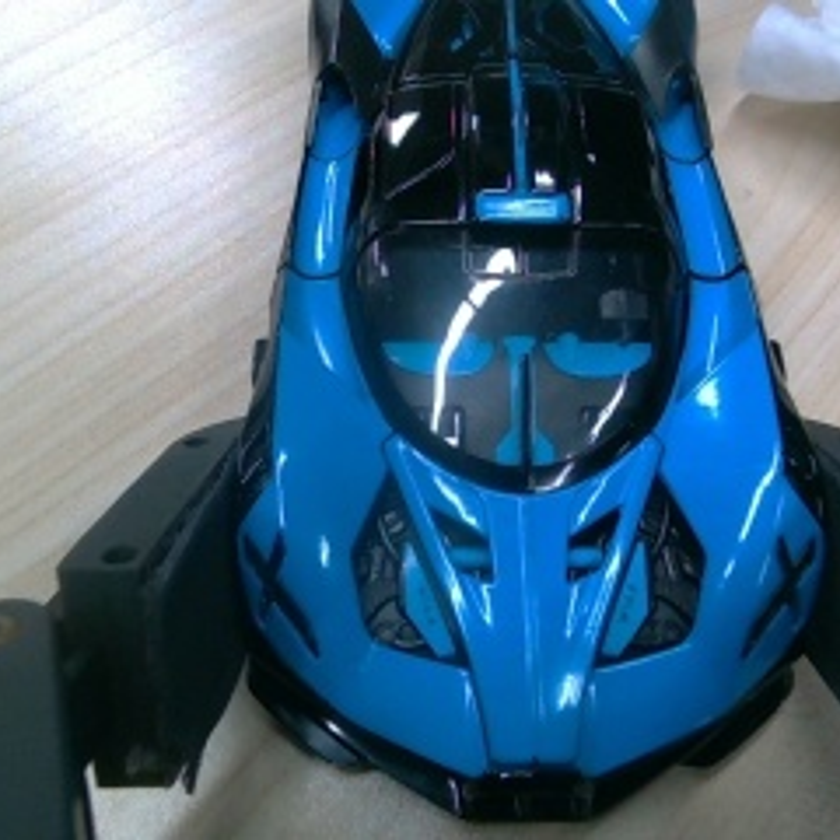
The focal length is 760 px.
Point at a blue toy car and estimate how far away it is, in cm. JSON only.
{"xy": [530, 509], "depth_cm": 7.6}
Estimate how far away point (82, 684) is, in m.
0.061
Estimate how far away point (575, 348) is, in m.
0.083
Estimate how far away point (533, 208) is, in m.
0.084
